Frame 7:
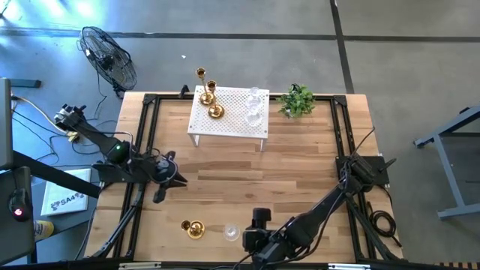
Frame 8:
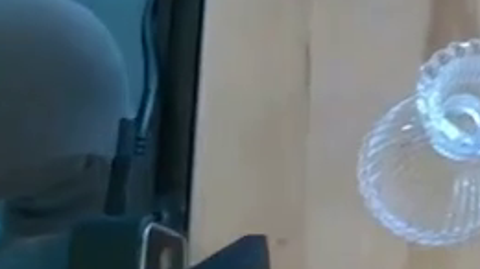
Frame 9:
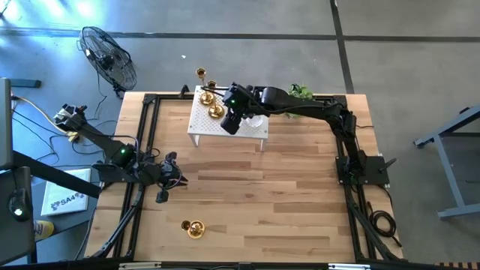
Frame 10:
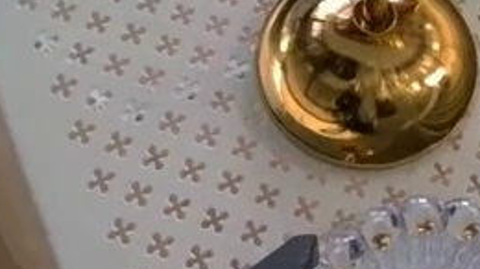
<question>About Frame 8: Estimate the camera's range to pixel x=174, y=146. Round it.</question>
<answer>Roughly 0.28 metres.</answer>
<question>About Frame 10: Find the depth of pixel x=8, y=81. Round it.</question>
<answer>Roughly 0.19 metres.</answer>
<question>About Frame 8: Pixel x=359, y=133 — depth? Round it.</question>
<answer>Roughly 0.27 metres.</answer>
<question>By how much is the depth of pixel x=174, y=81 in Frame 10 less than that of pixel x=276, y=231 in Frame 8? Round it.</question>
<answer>0.08 metres.</answer>
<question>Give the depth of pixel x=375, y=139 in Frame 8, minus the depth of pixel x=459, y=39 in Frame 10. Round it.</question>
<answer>0.11 metres.</answer>
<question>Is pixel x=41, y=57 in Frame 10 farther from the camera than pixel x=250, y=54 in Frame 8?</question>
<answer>No.</answer>
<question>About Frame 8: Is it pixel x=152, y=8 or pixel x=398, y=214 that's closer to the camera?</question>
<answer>Pixel x=398, y=214.</answer>
